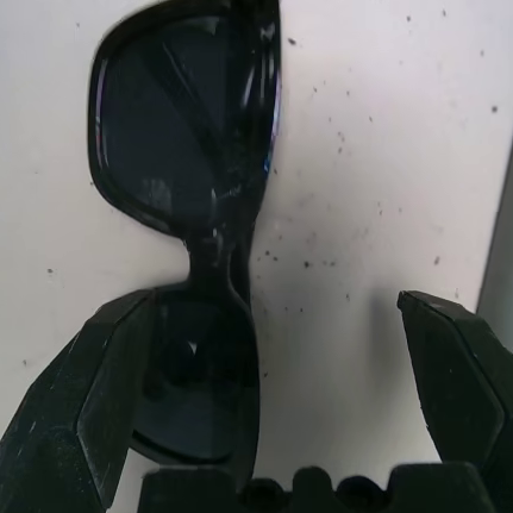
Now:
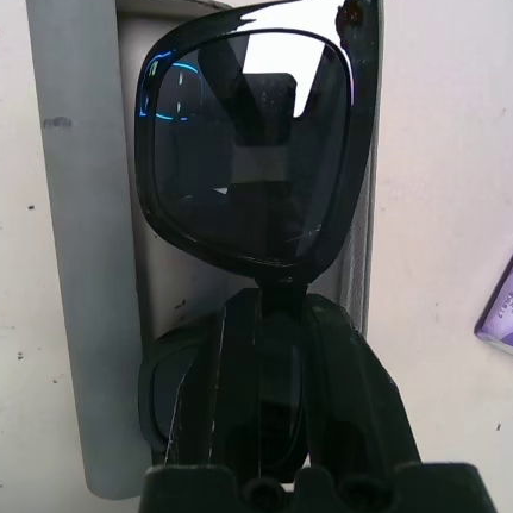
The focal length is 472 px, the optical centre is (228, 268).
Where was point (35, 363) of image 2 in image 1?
[440, 289]
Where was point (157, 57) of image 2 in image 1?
moved
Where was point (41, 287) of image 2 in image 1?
[470, 216]
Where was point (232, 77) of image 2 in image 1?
moved
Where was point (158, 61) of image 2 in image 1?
moved
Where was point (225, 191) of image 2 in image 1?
moved
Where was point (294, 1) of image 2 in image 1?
out of view
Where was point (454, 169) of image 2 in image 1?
out of view
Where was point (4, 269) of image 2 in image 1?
[447, 192]
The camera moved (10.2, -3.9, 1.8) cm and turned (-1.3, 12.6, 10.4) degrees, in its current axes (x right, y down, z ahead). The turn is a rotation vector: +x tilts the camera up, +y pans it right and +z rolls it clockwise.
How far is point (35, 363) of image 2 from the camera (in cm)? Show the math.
In image 1: (440, 289)
Lens distortion: small
Corrected for the turn = (440, 289) rotated by (1.3, -12.6, -10.4) degrees = (325, 250)
Parallax in x = 325 - 35 = 290 px
Pixels from centre = 325 - 228 = 97 px
Depth = (focal length · move right - pixels from centre · move ahead) / parallax = (472 · 10.2 - 97 · 1.8) / 290 = (4814.4 - 174.6) / 290 = 4639.8 / 290 = 16.0 cm
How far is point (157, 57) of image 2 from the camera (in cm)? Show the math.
In image 1: it moved, so can't triangulate
Depth ≈ 10.7 cm
